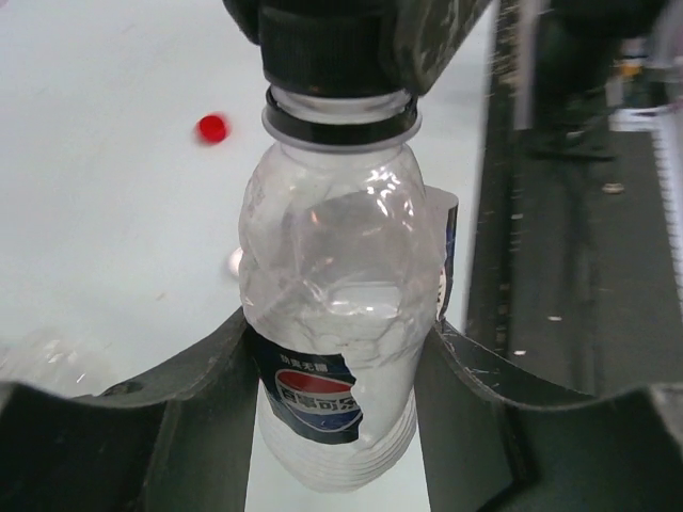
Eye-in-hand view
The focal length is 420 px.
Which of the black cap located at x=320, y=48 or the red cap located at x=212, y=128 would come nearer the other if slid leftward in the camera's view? the black cap
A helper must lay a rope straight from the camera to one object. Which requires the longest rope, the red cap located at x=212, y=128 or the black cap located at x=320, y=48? the red cap
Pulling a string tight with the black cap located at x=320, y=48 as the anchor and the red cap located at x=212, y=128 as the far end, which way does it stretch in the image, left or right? left
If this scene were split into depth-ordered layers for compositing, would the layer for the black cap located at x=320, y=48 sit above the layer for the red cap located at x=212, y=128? yes
